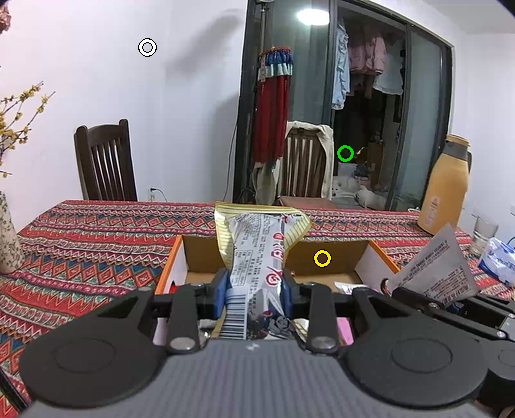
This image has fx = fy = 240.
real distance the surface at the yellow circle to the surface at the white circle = 1.5m
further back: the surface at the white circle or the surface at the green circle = The surface at the green circle
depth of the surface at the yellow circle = 0.4m
